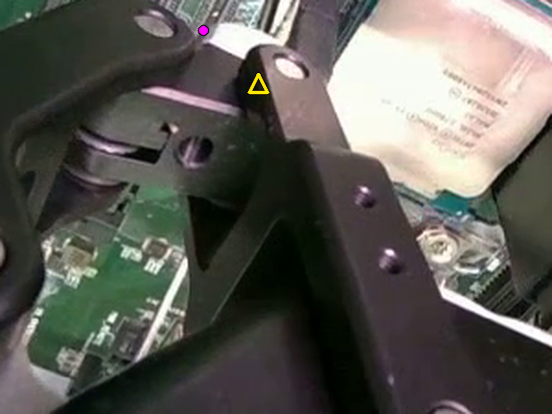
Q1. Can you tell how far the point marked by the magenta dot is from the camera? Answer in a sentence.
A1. In camera coordinates, the point marked by the magenta dot has a depth of 5.8 inches.

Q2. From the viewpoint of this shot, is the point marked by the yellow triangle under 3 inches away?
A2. Nope

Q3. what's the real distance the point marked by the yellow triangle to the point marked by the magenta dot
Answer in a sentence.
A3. The straight-line distance between the point marked by the yellow triangle and the point marked by the magenta dot is 1.9 inches.

